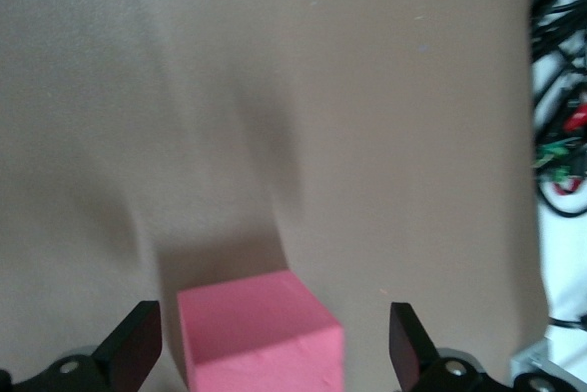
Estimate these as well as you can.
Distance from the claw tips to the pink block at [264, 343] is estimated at 0.017m.
